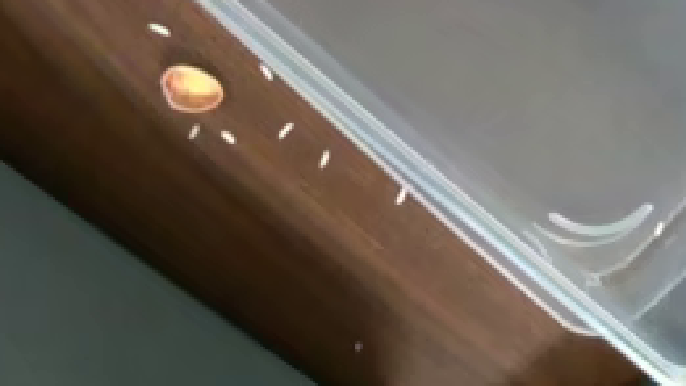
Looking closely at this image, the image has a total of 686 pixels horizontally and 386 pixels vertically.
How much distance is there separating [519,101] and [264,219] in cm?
10.2

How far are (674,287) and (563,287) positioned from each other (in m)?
0.105

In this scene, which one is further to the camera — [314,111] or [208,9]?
[314,111]

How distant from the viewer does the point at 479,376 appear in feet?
1.064

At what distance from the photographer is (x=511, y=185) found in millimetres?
312

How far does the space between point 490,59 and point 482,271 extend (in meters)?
0.078

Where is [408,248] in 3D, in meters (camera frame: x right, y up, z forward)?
(0.025, -0.021, 0.318)

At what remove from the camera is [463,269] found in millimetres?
319

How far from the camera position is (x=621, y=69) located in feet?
1.013

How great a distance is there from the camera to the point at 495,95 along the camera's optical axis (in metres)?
0.309

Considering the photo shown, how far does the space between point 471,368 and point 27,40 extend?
19.7 centimetres

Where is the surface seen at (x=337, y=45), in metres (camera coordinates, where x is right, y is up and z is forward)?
(-0.001, 0.050, 0.308)

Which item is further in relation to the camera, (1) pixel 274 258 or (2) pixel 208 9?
(1) pixel 274 258

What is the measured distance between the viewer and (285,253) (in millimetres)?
319

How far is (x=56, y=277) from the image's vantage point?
0.318 m

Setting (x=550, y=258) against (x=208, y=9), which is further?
(x=550, y=258)

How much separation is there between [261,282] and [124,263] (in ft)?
0.161

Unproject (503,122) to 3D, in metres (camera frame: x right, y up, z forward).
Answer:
(0.058, 0.025, 0.310)

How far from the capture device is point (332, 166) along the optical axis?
31.5cm

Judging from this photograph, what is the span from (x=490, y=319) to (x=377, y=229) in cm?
5.6

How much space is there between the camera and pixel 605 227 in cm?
31.3
